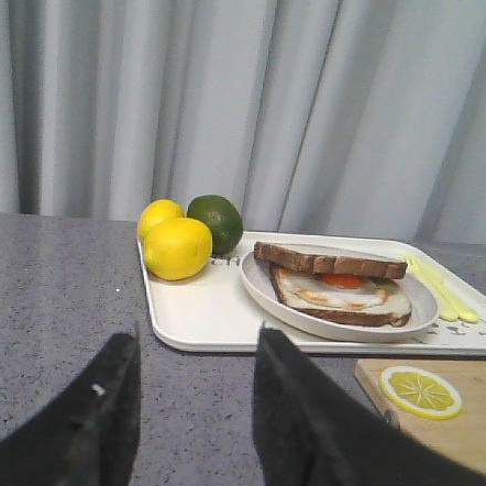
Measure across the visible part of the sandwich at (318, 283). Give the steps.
Real size ≈ 13.7 cm
Opposite edges: (270, 277), (404, 294)
Size in pixels = √((404 - 270)² + (294 - 277)²) = 135 px
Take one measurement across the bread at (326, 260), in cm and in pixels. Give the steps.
Real size ≈ 15.0 cm
Opposite edges: (256, 256), (406, 266)
Size in pixels = √((406 - 256)² + (266 - 256)²) = 150 px
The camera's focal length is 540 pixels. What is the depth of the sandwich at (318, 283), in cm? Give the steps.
Distance from the camera = focal length × real size / size in pixels = 540 × 13.7 / 135 = 54.8 cm
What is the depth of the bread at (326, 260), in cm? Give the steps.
Distance from the camera = focal length × real size / size in pixels = 540 × 15.0 / 150 = 54.0 cm
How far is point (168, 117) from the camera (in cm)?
72.0
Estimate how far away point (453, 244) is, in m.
0.796
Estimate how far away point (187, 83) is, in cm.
70.5
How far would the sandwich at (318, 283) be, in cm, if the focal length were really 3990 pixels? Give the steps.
Distance from the camera = focal length × real size / size in pixels = 3990 × 13.7 / 135 = 404.9 cm
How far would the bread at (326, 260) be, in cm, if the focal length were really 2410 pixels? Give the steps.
Distance from the camera = focal length × real size / size in pixels = 2410 × 15.0 / 150 = 241.0 cm
